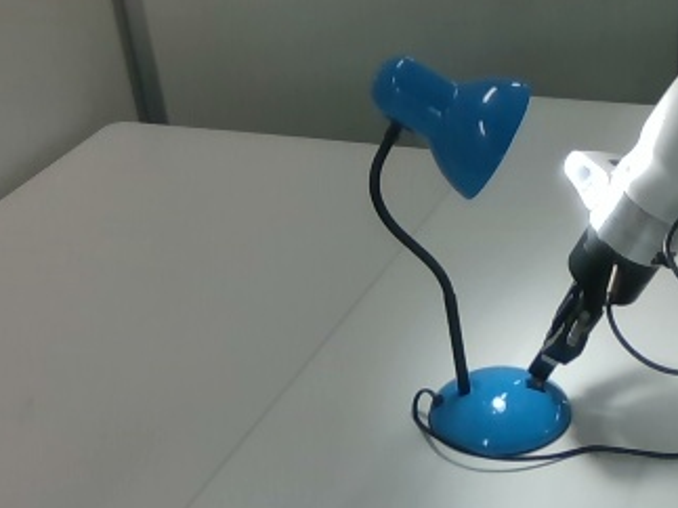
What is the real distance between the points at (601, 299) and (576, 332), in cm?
3.8
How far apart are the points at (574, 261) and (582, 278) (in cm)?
1.8
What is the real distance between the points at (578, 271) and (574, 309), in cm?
3.5
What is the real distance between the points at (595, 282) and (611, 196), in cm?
8.0
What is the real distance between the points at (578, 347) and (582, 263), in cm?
7.5
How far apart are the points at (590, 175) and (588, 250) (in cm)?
6.5
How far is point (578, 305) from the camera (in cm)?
114.7
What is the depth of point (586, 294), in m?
1.139
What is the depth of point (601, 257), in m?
1.115
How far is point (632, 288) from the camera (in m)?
1.133
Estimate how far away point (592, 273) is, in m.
1.126
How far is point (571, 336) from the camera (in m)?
1.149
